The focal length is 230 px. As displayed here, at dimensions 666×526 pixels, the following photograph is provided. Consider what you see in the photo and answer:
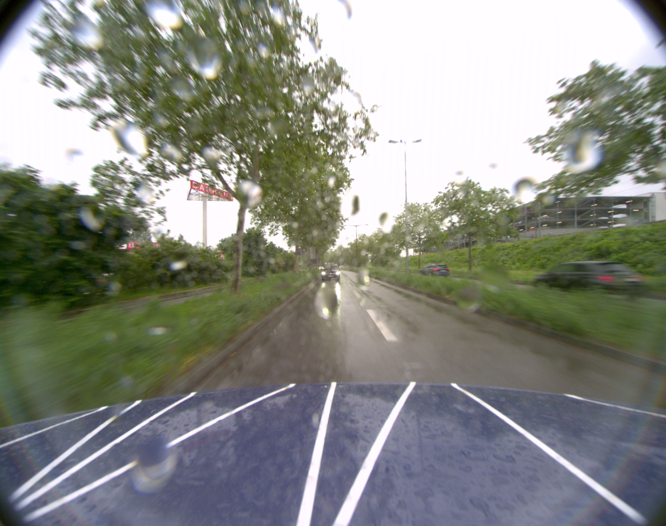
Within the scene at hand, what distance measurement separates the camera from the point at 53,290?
8.15 m

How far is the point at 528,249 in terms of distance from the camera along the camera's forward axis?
37459 millimetres

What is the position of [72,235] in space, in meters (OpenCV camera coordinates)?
(-9.57, -1.08, 8.54)

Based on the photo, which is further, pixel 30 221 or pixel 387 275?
pixel 387 275

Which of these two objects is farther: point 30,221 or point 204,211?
point 204,211

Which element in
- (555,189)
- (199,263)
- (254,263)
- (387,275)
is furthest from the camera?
(254,263)

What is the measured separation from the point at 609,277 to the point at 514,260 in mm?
33553

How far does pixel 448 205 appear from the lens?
24.8m

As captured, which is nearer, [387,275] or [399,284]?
[399,284]

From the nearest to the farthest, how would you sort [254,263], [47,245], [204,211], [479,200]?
[47,245] → [479,200] → [254,263] → [204,211]

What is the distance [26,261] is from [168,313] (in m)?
5.15

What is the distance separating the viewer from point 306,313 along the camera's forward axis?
812cm

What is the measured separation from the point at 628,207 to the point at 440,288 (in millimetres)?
117852

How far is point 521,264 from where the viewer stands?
112 feet

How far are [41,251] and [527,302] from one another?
16.2 meters

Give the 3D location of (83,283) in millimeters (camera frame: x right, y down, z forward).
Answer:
(-10227, 716, 9520)

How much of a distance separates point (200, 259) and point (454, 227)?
85.9 ft

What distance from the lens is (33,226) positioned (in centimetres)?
795

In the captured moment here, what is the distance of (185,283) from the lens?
54.8ft

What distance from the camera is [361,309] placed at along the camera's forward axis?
8.49 metres

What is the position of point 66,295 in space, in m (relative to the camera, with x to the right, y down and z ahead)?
(-9.44, 1.04, 8.25)

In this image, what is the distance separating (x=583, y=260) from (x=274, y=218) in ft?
111

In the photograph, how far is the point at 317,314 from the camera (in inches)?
310
